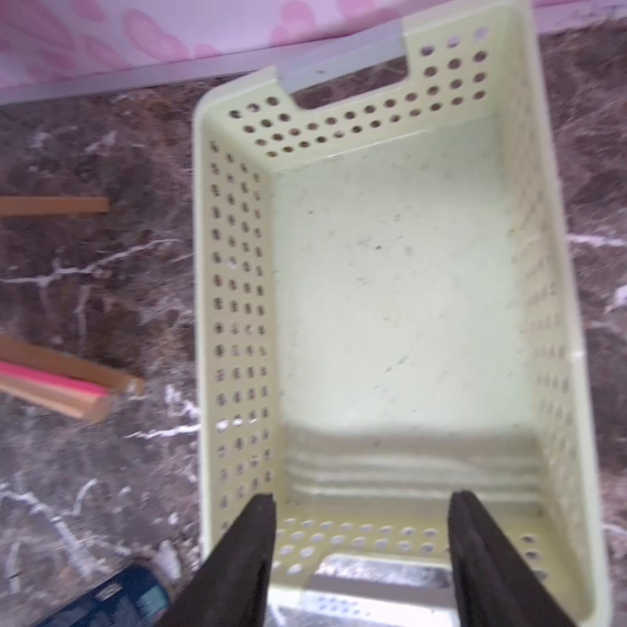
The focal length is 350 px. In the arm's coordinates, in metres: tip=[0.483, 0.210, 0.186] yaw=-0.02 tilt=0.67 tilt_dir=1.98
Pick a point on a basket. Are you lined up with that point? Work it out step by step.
Basket: pixel (233, 304)
Going straight down, the gripper lands at: (432, 422)
Gap right in the picture ≈ -0.134 m
Gap up in the picture ≈ 0.077 m
Picture right, in the arm's axes = (cos(yaw), sin(yaw)) = (cos(-0.02), sin(-0.02)) = (1.000, -0.020)
Picture up, in the arm's axes = (-sin(yaw), cos(yaw)) = (0.020, 1.000)
Move = gap right * picture right + gap up * picture up = -0.134 * (1.000, -0.020) + 0.077 * (0.020, 1.000) = (-0.132, 0.080) m
Goal = tip + move = (0.483, 0.210) + (-0.132, 0.080) = (0.351, 0.290) m
Length of the move = sqrt((-0.132)^2 + 0.080^2) = 0.154 m
Lined up (within 0.02 m)? 0.154 >= 0.02, so no
